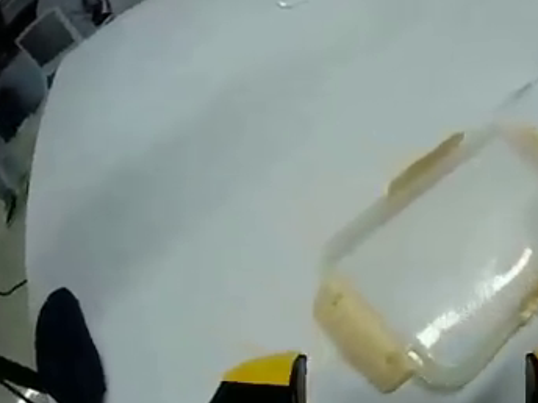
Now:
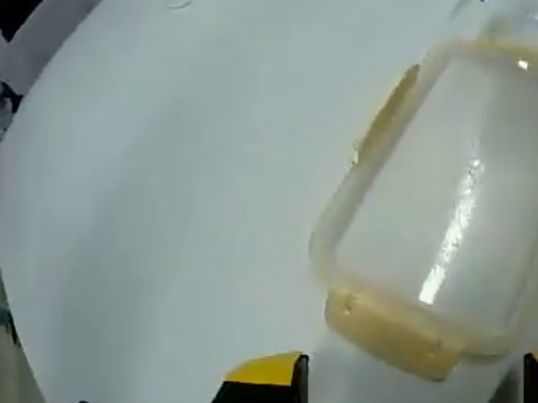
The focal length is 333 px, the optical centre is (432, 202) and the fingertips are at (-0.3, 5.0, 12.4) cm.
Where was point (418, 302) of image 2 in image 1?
[395, 323]
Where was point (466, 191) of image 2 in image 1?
[470, 250]
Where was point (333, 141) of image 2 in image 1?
[373, 173]
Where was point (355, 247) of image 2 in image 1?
[358, 265]
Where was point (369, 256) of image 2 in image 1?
[369, 274]
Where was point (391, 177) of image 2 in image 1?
[411, 218]
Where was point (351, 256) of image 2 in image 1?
[351, 272]
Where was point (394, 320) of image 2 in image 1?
[366, 326]
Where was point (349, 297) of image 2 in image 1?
[338, 295]
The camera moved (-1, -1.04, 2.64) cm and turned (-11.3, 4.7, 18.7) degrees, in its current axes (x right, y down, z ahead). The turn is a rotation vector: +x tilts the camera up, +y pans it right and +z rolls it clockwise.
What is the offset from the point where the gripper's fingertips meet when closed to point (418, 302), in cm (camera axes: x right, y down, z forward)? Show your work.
In image 1: (395, 323)
Lens distortion: too large to triangulate
Estimated depth ≈ 14.8 cm
Right of the camera ≈ -0.6 cm
Down from the camera ≈ 4.6 cm
Offset = (right, down, depth) - fingertips = (-0.6, 4.6, 14.8) - (-0.3, 5.0, 12.4) = (-0.3, -0.4, 2.4) cm
Would closing now pinch that exact spot? no
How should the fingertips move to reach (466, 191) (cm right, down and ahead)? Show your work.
In image 1: (470, 250)
Lens distortion: small
With the camera's turn undone = (470, 250) rotated by (11.3, -4.7, -18.7) degrees = (445, 175)
Shift in x = 445 - 466 = -21 px
Pixels from centre = 445 - 432 = 13 px
Depth = (focal length * move right - pixels from centre * move ahead) / shift = (333 * (-1) - 13 * 2.64) / (-21) = (-333 - 34.32) / (-21) = -367.32 / (-21) = 17.5 cm
Right of the camera = (x - centre x) * depth / focal length = (466 - 432) * 17.5 / 333 = 1.8 cm
Down from the camera = (y - centre y) * depth / focal length = (191 - 202) * 17.5 / 333 = -0.6 cm
Offset = (right, down, depth) - fingertips = (1.8, -0.6, 17.5) - (-0.3, 5.0, 12.4) = (2.1, -5.6, 5.1) cm
Would closing now pinch that exact spot? no
